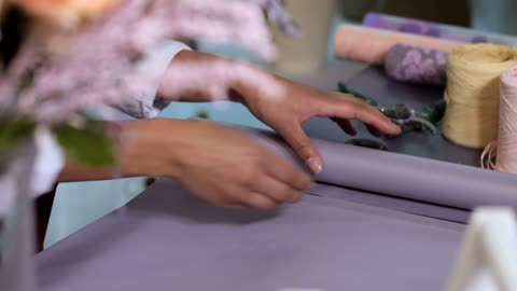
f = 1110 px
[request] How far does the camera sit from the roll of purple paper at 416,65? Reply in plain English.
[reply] It's about 5.5 ft away.
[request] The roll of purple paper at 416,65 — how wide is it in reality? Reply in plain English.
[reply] Best guess: 0.2 ft.
